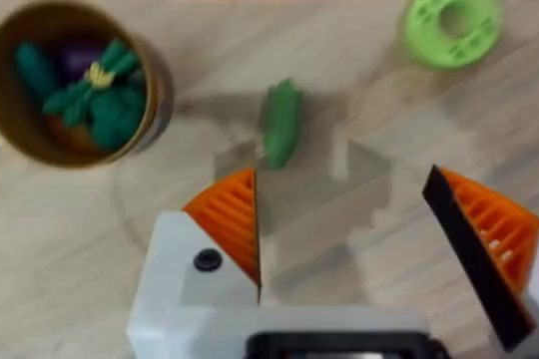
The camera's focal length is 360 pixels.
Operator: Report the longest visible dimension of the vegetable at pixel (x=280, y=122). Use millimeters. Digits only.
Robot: 92
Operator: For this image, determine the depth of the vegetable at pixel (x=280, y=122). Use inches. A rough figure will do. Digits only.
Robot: 14
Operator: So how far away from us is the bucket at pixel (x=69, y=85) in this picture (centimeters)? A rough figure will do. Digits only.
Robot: 36
